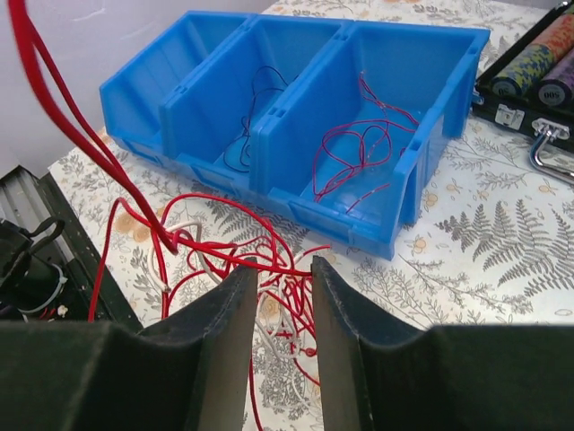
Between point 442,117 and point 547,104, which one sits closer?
point 442,117

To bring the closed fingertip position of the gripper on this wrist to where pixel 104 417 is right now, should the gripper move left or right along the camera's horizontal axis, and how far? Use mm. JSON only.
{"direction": "left", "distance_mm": 16}

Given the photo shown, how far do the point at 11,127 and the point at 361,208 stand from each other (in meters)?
0.616

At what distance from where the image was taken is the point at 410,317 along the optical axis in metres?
0.323

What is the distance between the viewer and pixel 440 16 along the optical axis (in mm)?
572

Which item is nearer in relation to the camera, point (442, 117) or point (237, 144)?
point (442, 117)

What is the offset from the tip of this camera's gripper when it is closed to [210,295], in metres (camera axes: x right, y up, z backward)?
(-0.020, -0.003, 0.049)

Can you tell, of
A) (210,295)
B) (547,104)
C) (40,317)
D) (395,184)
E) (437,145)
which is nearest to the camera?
(210,295)

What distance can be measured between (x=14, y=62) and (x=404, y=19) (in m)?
0.646

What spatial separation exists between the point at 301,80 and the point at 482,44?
0.594 ft

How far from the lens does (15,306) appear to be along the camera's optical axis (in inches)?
16.41

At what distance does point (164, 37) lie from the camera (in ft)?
1.779

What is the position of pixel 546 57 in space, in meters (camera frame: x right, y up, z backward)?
(0.300, 0.187, -0.403)

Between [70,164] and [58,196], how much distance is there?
0.069 metres

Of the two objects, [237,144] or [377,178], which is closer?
[377,178]

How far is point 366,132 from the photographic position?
1.518ft

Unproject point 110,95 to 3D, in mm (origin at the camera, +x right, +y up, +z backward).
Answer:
(-255, 179, -505)

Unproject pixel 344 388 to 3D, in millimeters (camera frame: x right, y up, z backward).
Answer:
(10, -30, -62)

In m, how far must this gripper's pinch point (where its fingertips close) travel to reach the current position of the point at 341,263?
0.232

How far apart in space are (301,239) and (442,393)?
0.370m

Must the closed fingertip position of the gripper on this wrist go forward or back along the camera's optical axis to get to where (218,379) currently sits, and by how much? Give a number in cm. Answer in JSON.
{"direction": "back", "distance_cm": 8.4}

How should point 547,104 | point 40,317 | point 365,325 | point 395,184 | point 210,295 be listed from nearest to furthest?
point 365,325, point 210,295, point 395,184, point 547,104, point 40,317

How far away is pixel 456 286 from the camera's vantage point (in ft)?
1.075

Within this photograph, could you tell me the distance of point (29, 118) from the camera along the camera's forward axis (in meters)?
0.615

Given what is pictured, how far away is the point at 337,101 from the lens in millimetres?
427

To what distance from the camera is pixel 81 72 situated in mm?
629

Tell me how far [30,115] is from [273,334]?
1.944 ft
